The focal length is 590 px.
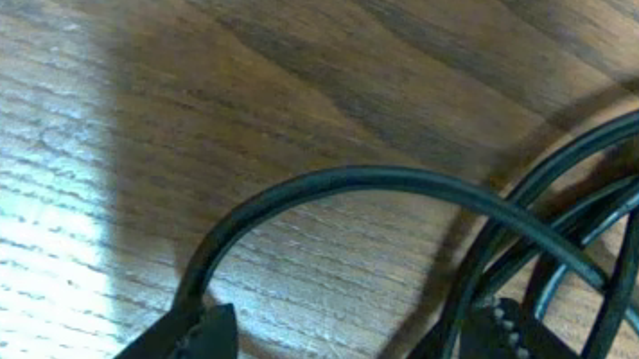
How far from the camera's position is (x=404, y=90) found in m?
0.115

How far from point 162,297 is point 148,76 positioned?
4.3 centimetres

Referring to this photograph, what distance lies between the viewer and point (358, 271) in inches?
4.80

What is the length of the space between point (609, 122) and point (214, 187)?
0.275 feet

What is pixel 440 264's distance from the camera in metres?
0.125

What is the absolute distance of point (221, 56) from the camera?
108 millimetres

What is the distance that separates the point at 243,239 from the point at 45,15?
54 mm

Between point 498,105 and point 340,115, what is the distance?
0.034 m

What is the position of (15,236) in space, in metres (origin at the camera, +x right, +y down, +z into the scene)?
(-0.055, 0.010, 0.110)

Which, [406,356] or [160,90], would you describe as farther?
[406,356]

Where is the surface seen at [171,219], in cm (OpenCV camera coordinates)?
(-2.8, 0.7, 11.4)

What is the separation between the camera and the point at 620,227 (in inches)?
5.11

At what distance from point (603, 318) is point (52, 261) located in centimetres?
11.6

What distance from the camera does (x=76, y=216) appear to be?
0.111 metres

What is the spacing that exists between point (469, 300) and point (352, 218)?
0.031 meters

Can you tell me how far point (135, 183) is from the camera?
111 mm

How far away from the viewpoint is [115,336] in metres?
0.117

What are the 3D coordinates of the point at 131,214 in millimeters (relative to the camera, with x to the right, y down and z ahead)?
(-35, 6, 112)

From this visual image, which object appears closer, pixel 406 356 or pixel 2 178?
pixel 2 178

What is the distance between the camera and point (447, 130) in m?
0.118
